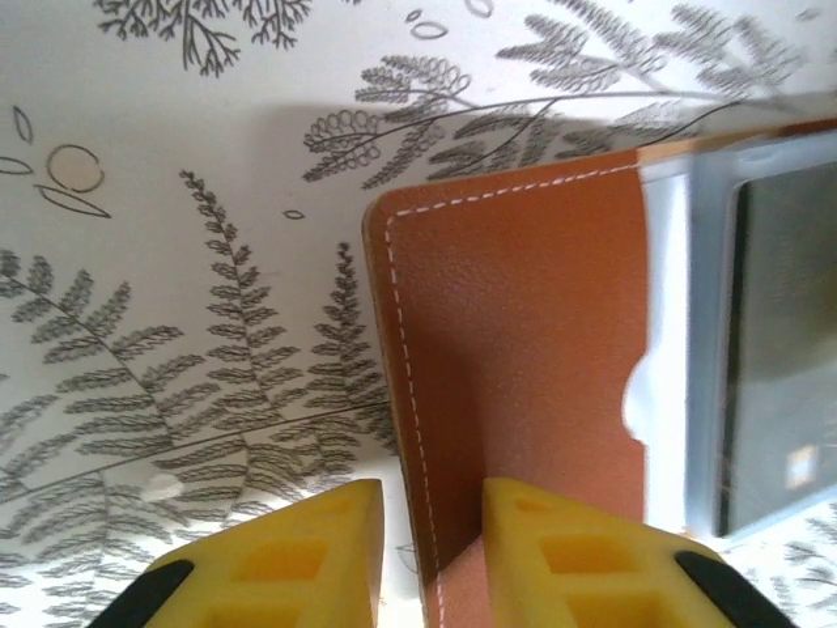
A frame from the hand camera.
how far is the hand from the card holder at <525, 339> at the finger tips
Use cm. No need to be exact.
Answer: 3 centimeters
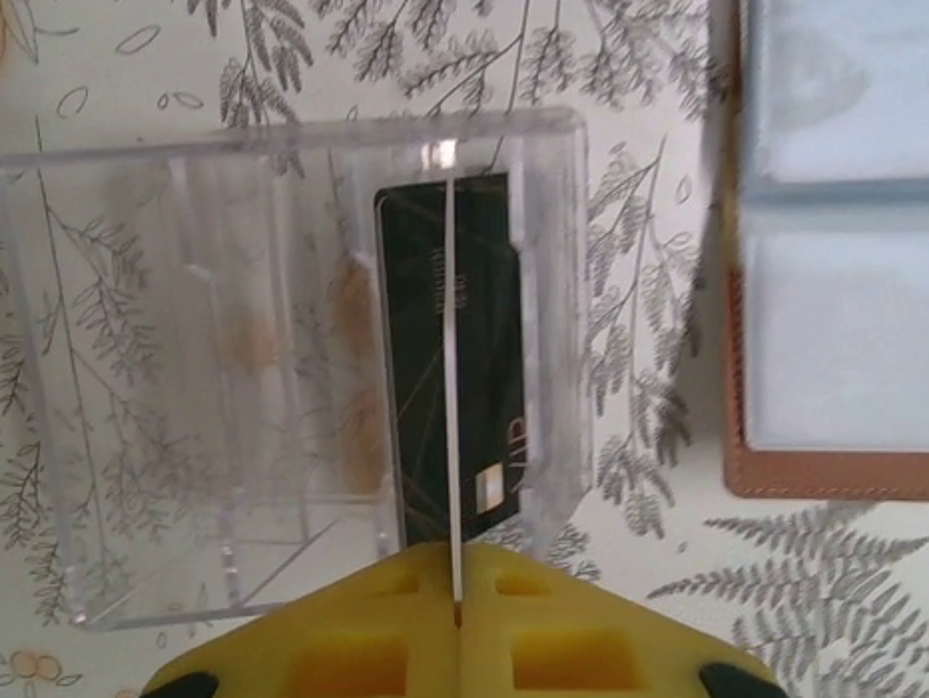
how far is the hand from the credit card at <489, 357> at the finger tips
Use cm. No need to be exact.
Answer: 8 centimeters
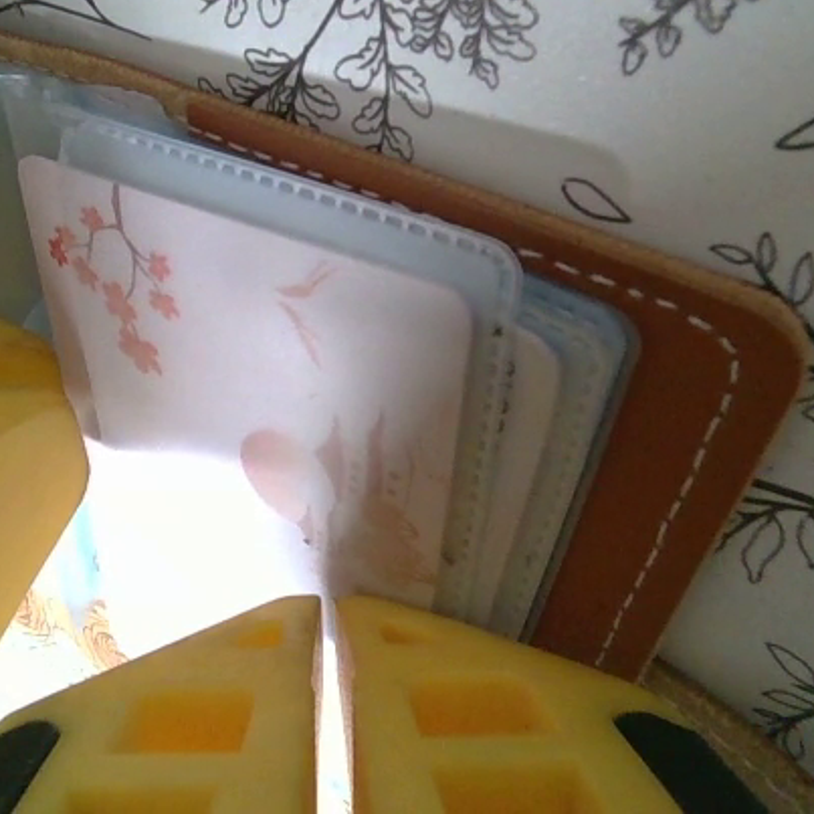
how far is the hand from the blossom-print card at <277, 390> at the finger tips
Use cm. No need to be exact.
Answer: 3 centimeters
